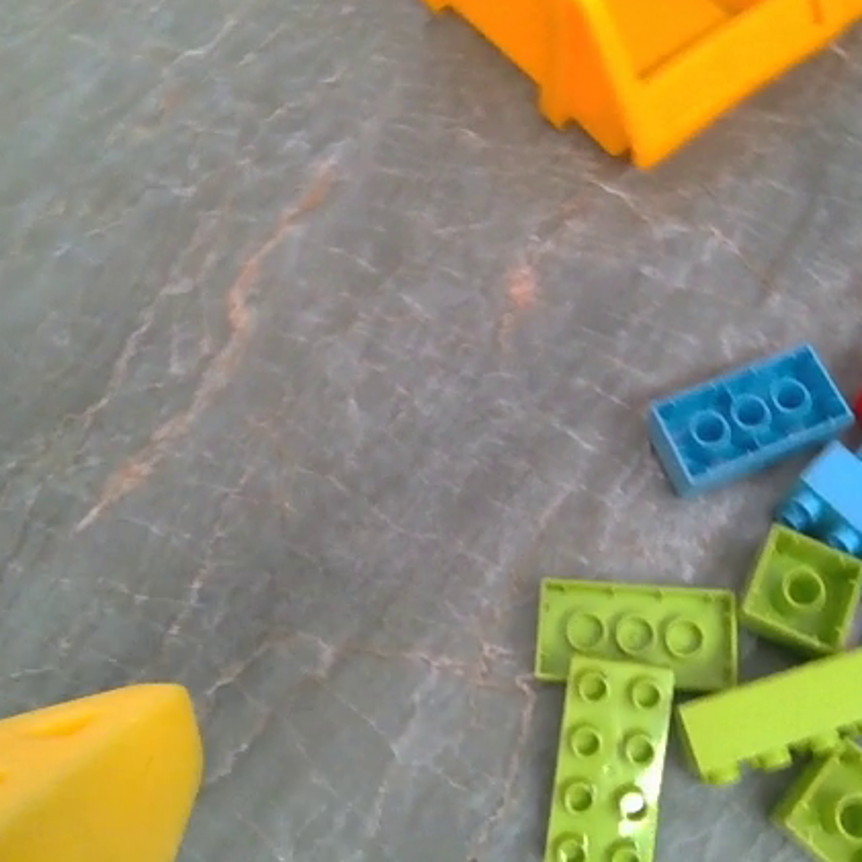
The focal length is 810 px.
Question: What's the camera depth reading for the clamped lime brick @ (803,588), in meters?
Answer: 0.262 meters

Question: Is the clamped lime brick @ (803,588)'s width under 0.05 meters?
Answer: yes

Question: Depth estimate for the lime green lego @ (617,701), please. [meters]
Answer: 0.242 meters

